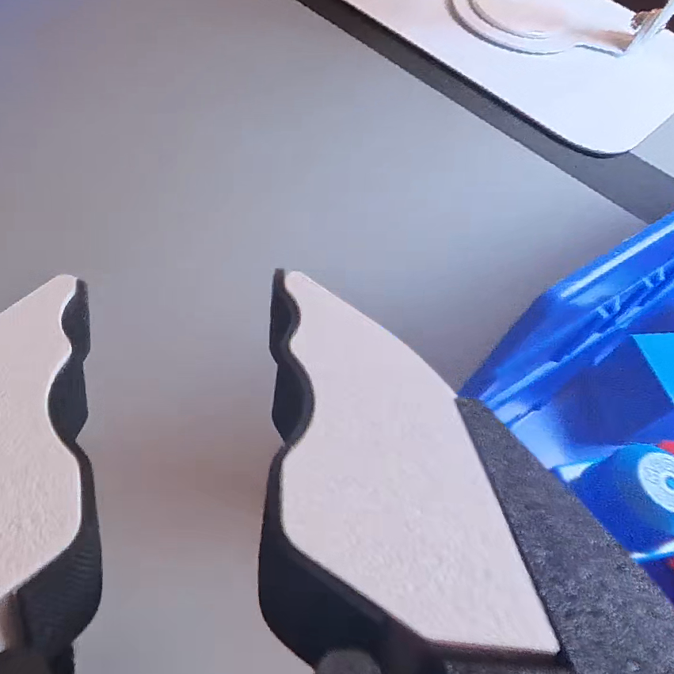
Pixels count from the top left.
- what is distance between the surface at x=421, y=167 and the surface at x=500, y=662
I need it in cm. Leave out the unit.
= 31.3
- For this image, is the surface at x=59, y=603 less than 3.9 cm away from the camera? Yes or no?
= No
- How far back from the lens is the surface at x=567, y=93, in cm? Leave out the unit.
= 42.0
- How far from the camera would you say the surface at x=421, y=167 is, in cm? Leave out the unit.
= 35.5
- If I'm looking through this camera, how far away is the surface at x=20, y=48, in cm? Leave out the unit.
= 32.3
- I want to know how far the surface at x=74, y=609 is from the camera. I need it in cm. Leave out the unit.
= 6.9
